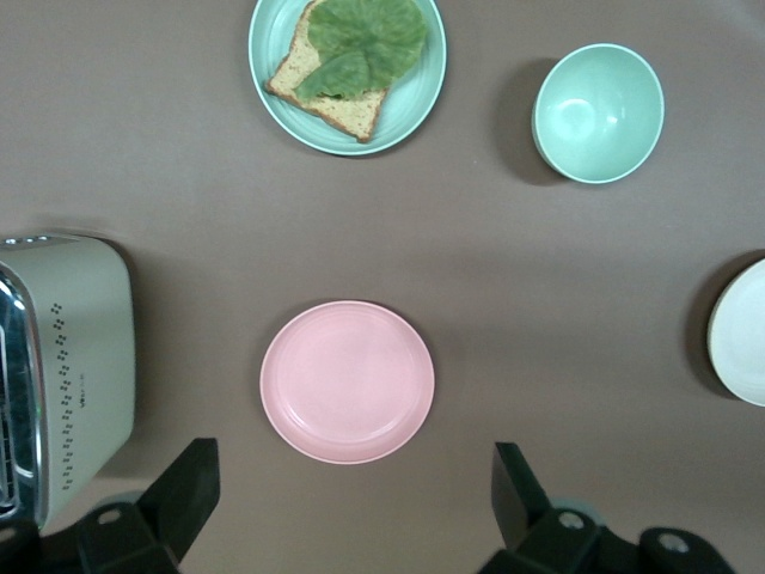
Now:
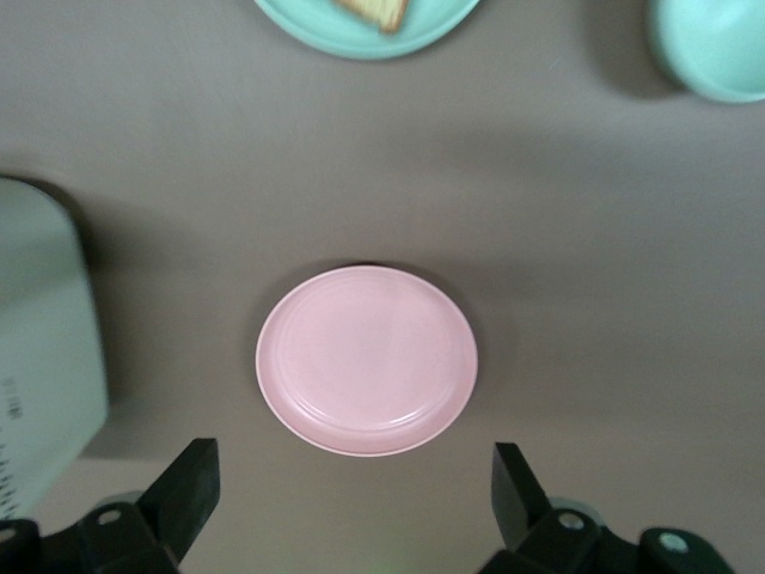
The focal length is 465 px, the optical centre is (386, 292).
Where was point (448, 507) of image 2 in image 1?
[418, 518]
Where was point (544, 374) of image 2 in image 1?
[489, 392]
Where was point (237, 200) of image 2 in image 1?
[252, 253]
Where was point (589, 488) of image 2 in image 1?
hidden
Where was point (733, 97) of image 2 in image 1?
[591, 182]
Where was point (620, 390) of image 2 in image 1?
[552, 405]
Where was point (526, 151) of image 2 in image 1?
[462, 218]
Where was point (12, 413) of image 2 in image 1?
[81, 402]
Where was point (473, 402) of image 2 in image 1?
[435, 417]
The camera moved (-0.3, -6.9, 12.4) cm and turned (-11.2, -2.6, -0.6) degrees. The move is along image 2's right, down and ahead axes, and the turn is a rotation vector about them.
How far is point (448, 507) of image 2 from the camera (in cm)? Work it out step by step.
In image 1: (418, 518)
Lens distortion: small
With the camera's turn undone = (418, 518) rotated by (11.2, 2.6, 0.6) degrees = (435, 415)
Shift in y = 415 − 507 = -92 px
Pixels from centre = 415 − 292 = 123 px
Depth = (focal length × move down − pixels from centre × move ahead) / shift = (465 × (-6.9) − 123 × 12.4) / (-92) = (-3208.5 − 1525.2) / (-92) = -4733.7 / (-92) = 51.5 cm
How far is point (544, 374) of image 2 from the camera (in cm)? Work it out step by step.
In image 1: (489, 392)
Lens distortion: small
With the camera's turn undone = (489, 392) rotated by (11.2, 2.6, 0.6) degrees = (508, 301)
Shift in y = 301 − 374 = -73 px
Pixels from centre = 301 − 292 = 9 px
Depth = (focal length × move down − pixels from centre × move ahead) / shift = (465 × (-6.9) − 9 × 12.4) / (-73) = (-3208.5 − 111.6) / (-73) = -3320.1 / (-73) = 45.5 cm
